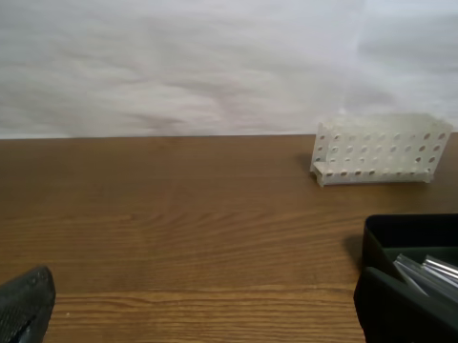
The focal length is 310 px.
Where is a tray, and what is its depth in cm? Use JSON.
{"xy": [438, 233], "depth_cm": 34.3}
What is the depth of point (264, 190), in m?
0.460
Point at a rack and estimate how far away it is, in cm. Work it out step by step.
Position in the image: (382, 148)
Opposite edges: (313, 151), (445, 146)
Apparent span = √((445 − 313)² + (151 − 146)²) = 132 px
Physical span ≈ 19.2 cm
Distance = focal length × physical span ÷ apparent span = 310 × 19.2 ÷ 132 = 45.1 cm
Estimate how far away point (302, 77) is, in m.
0.584
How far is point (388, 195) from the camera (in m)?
0.444
